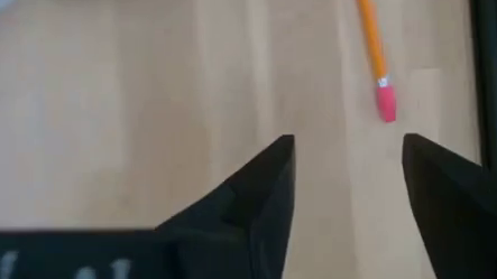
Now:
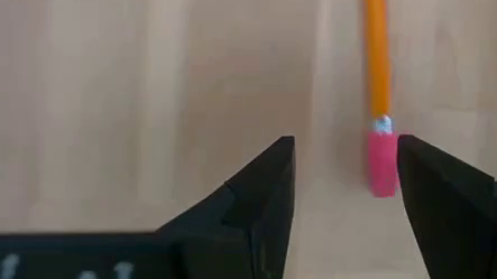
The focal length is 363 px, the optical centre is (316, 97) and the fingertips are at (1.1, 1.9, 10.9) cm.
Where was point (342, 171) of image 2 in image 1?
[363, 110]
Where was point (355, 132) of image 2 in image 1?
[368, 88]
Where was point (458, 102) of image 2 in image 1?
[422, 63]
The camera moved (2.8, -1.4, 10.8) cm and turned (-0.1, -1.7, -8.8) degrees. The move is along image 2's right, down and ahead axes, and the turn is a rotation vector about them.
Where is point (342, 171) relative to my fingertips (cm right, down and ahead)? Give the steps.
Match in image 1: (363, 110)
Lens distortion: small
With the camera's turn undone = (363, 110) rotated by (0.1, 1.7, 8.8) degrees = (371, 117)
Disparity in y = 117 - 171 = -54 px
Pixels from centre = 117 - 97 = 20 px
Depth = (focal length · move down - pixels from centre · move ahead) / disparity = (363 · (-1.4) - 20 · 10.8) / (-54) = (-508.2 - 216) / (-54) = -724.2 / (-54) = 13.4 cm
Right of the camera = (x - centre x) · depth / focal length = (342 - 316) · 13.4 / 363 = 1.0 cm
Down from the camera = (y - centre y) · depth / focal length = (171 - 97) · 13.4 / 363 = 2.7 cm
Offset = (right, down, depth) - fingertips = (1.0, 2.7, 13.4) - (1.1, 1.9, 10.9) = (-0.1, 0.8, 2.5) cm
Between the fingers? no
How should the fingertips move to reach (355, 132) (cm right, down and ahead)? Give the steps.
Match in image 1: (368, 88)
Lens distortion: small
With the camera's turn undone = (368, 88) rotated by (0.1, 1.7, 8.8) degrees = (380, 96)
Disparity in y = 96 - 132 = -36 px
Pixels from centre = 96 - 97 = -1 px
Depth = (focal length · move down - pixels from centre · move ahead) / disparity = (363 · (-1.4) - (-1) · 10.8) / (-36) = (-508.2 - (-10.8)) / (-36) = -497.4 / (-36) = 13.8 cm
Right of the camera = (x - centre x) · depth / focal length = (355 - 316) · 13.8 / 363 = 1.5 cm
Down from the camera = (y - centre y) · depth / focal length = (132 - 97) · 13.8 / 363 = 1.3 cm
Offset = (right, down, depth) - fingertips = (1.5, 1.3, 13.8) - (1.1, 1.9, 10.9) = (0.4, -0.6, 2.9) cm
Between the fingers? no
